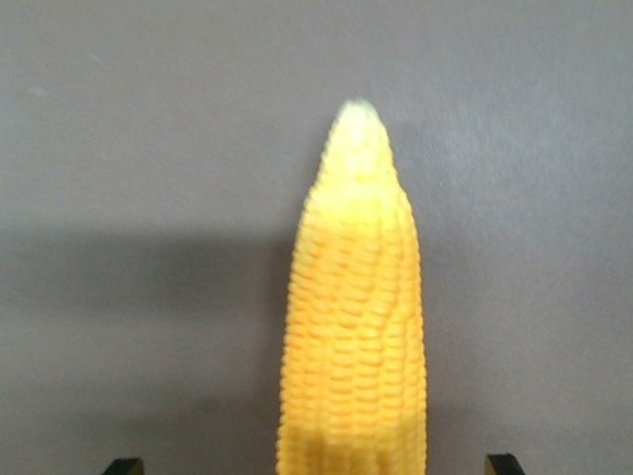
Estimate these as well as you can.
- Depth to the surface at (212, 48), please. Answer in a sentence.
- The distance between the lens and the surface at (212, 48) is 0.208 m.
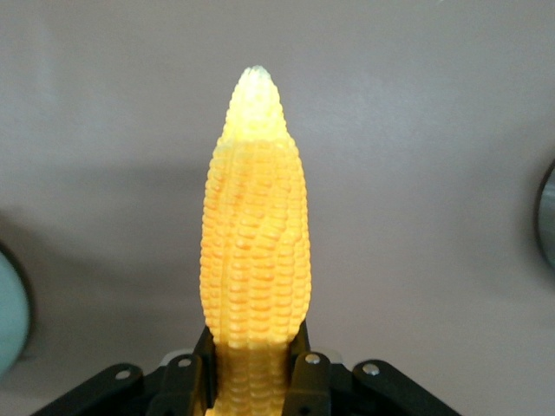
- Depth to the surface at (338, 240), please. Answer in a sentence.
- The distance between the lens and the surface at (338, 240) is 0.417 m.
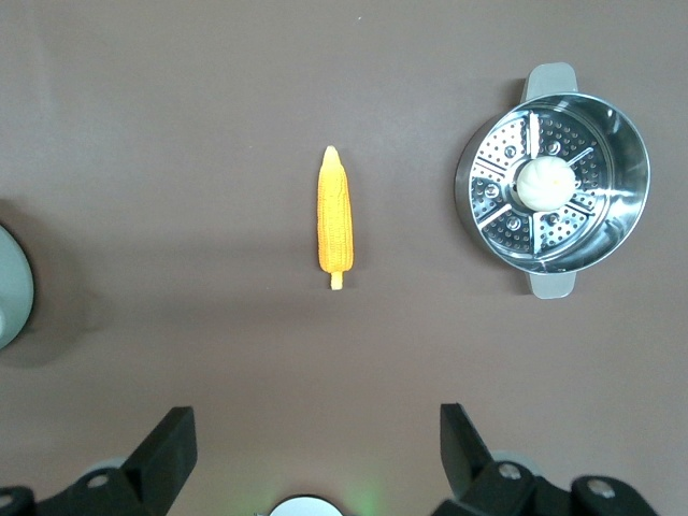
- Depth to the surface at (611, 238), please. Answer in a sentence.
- The distance between the lens and the surface at (611, 238) is 0.578 m.
